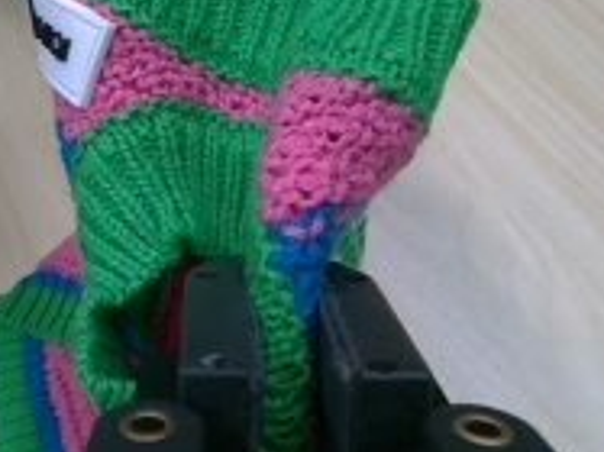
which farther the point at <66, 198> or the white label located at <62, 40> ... The point at <66, 198>
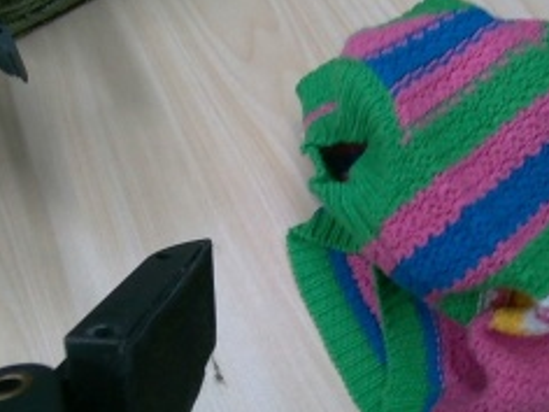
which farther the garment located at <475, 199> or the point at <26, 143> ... The point at <26, 143>
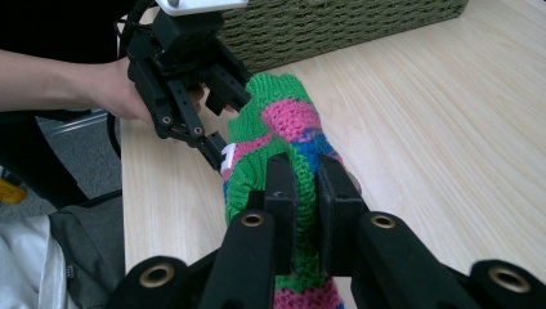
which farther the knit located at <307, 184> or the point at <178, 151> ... The point at <178, 151>
